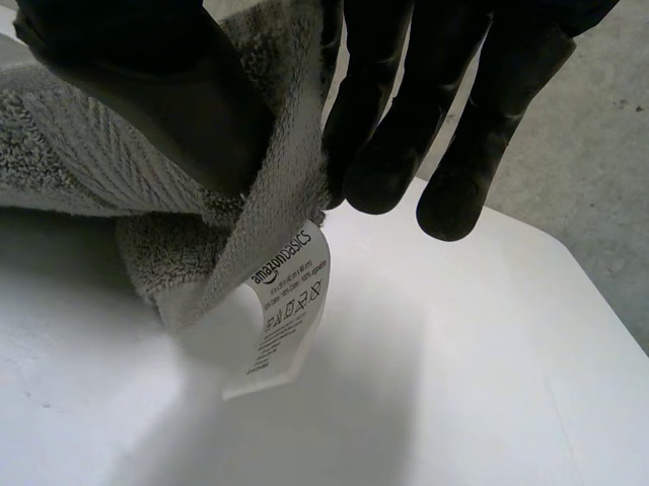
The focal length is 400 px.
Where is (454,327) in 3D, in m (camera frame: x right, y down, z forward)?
(0.090, 0.059, 0.269)

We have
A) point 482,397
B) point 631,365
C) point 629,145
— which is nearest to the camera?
point 482,397

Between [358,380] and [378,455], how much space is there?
0.039 metres

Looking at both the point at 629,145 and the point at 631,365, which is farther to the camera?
the point at 629,145

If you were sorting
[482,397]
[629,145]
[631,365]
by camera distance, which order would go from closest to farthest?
[482,397], [631,365], [629,145]

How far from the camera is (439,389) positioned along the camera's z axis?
21.1cm

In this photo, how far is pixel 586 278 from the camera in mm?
480

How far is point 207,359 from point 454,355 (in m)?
0.148

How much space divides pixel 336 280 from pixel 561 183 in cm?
51.1

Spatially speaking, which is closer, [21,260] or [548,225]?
[21,260]

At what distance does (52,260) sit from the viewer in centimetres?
19.2

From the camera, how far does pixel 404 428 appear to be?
180 mm

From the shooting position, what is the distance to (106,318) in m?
0.175

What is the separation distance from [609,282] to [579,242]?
8.8cm

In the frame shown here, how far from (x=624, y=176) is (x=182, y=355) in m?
0.674

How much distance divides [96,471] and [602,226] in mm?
719

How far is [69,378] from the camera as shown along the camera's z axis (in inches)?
5.77

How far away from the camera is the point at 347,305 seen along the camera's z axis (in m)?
0.251

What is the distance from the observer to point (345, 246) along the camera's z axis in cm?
32.6

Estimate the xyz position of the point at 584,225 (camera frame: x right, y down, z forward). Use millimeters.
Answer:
(417, -23, 626)

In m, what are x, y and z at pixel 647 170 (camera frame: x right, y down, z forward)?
(0.476, -0.101, 0.577)

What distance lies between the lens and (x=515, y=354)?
264 mm

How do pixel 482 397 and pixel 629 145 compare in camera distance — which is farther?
pixel 629 145
